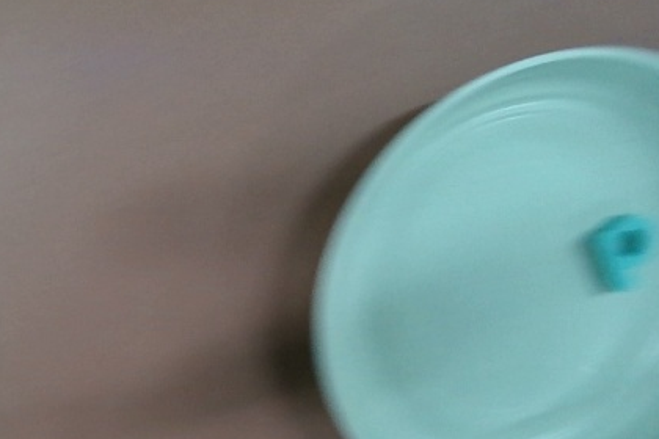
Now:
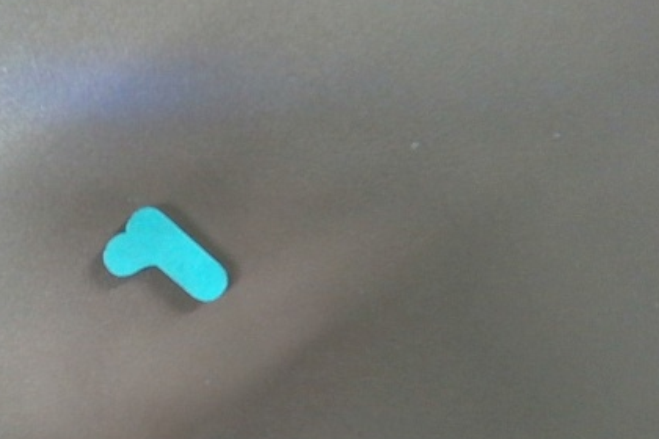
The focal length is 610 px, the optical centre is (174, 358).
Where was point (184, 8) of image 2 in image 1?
[25, 416]
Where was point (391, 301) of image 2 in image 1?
out of view
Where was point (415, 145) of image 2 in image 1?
out of view
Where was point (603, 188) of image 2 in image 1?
out of view
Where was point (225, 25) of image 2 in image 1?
[42, 425]
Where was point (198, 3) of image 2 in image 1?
[31, 415]
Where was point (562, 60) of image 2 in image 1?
out of view
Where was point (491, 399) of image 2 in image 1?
out of view
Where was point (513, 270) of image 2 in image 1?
out of view
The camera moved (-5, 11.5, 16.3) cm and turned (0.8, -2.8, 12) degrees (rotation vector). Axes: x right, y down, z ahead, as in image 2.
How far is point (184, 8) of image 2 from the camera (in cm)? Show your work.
Same point in image 1: (25, 416)
Lens distortion: small
With the camera's turn undone = (25, 416) rotated by (-0.8, 2.8, -12) degrees = (72, 450)
Parallax in y = 450 − 8 = 442 px
Pixels from centre = 450 − 358 = 92 px
Depth = (focal length × move down − pixels from centre × move ahead) ÷ parallax = (610 × 11.5 − 92 × 16.3) ÷ 442 = (7015 − 1499.6) ÷ 442 = 5515.4 ÷ 442 = 12.5 cm
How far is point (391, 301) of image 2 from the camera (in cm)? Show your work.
Same point in image 1: out of view, so can't triangulate
Estimated depth ≈ 14.5 cm
